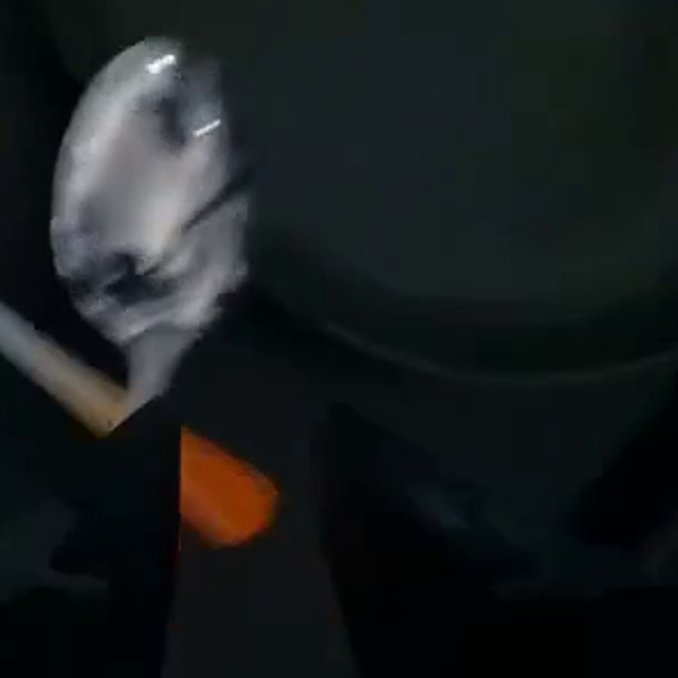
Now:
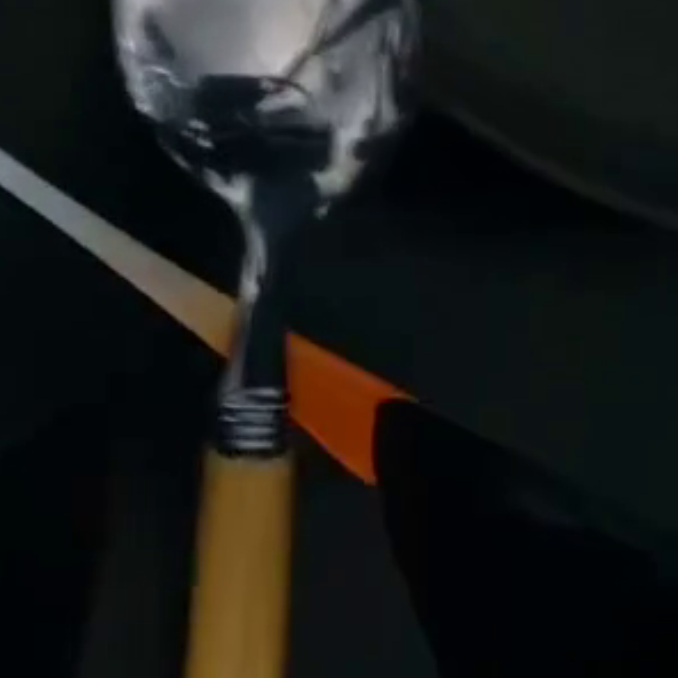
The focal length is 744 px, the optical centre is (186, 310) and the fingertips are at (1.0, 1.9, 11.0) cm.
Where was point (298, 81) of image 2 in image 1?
[176, 249]
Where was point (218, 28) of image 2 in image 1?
[127, 212]
